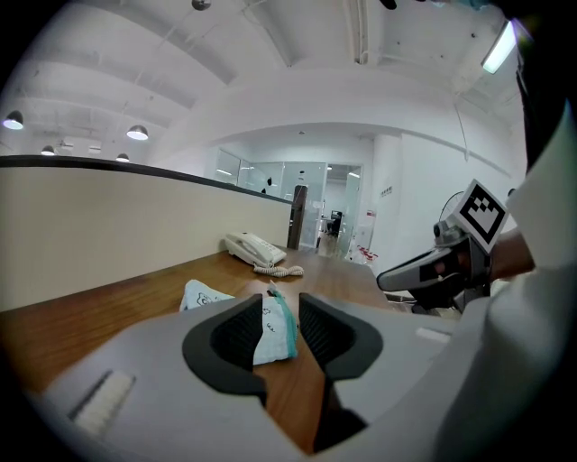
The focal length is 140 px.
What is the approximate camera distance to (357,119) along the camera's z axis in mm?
1362

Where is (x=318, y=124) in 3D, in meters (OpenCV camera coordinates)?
(0.468, -1.458, 1.584)

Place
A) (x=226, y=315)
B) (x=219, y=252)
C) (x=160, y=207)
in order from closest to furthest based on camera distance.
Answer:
(x=226, y=315)
(x=160, y=207)
(x=219, y=252)

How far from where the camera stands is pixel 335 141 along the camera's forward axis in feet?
10.335

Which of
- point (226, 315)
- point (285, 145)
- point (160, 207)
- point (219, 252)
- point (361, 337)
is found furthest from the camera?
point (285, 145)

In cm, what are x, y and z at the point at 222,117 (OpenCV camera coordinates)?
(-127.3, -226.7, 216.4)

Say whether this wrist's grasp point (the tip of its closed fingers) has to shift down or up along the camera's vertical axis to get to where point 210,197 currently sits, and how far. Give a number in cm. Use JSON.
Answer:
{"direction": "up", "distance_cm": 16.5}

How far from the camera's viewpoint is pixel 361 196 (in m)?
3.070

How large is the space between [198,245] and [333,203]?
406.5cm

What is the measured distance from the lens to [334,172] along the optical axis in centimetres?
375.2

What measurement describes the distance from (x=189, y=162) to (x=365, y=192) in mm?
4372

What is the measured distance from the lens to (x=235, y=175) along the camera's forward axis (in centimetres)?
380.5

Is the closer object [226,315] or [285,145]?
[226,315]

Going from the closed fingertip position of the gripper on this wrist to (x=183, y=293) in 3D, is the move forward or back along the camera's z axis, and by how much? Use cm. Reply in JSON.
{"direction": "forward", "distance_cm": 13.3}

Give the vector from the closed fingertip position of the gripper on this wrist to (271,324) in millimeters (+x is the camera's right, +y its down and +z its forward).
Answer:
(-28, 92, 73)

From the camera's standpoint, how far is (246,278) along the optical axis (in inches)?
14.37

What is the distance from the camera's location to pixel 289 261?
1.766 feet

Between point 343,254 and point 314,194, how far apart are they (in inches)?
71.42

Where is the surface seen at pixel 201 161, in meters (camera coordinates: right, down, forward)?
(-1.881, -1.538, 2.607)

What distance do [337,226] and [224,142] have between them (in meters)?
3.655

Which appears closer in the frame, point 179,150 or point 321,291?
point 321,291

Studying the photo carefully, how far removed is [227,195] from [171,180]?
22.9 centimetres

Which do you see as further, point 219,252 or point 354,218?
point 354,218

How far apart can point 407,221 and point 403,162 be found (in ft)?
2.481

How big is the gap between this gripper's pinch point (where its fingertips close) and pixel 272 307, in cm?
14.5

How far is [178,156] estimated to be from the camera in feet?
9.180

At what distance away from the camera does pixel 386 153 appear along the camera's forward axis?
6.441 feet
